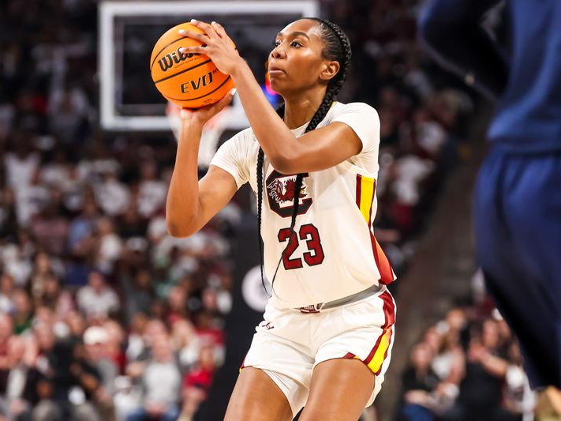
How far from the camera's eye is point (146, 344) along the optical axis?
2146 cm

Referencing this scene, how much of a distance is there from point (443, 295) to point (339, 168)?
64.7 feet

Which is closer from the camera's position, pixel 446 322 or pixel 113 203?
pixel 446 322

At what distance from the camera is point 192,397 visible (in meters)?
19.4

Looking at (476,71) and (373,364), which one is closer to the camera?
(476,71)

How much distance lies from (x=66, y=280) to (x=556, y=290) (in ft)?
70.7

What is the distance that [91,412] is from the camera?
19352mm

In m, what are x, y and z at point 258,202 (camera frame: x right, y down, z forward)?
(-0.10, -0.03, 8.12)

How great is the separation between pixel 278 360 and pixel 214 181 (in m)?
0.99

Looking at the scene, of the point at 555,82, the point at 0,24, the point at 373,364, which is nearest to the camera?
the point at 555,82

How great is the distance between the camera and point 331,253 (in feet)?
25.6

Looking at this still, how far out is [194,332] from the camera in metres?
21.9

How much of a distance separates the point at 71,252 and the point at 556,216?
22.5 metres

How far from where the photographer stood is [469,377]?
19.3 meters

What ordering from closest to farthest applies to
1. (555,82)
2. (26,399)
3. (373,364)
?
(555,82) → (373,364) → (26,399)

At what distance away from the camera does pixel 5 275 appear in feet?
80.7

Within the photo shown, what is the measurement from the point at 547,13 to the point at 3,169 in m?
25.3

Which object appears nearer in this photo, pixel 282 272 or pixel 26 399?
pixel 282 272

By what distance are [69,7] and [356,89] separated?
6512 mm

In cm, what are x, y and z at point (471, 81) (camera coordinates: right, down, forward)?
(55, -37, 546)

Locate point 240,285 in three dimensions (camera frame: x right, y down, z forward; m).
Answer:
(-0.39, 0.73, 18.30)

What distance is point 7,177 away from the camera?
96.0ft

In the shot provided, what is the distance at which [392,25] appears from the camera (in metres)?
34.5
